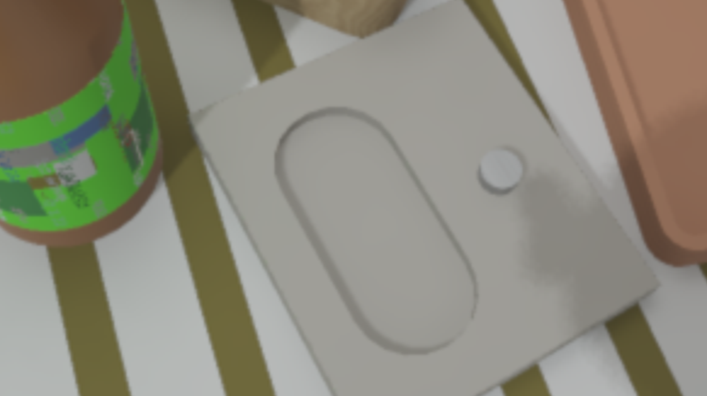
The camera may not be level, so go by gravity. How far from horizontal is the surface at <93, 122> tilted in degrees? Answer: 90
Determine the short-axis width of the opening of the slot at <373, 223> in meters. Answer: 0.041
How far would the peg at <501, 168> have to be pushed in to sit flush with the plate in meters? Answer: 0.006
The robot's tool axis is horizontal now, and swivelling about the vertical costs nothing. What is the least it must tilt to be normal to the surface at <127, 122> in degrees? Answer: 0
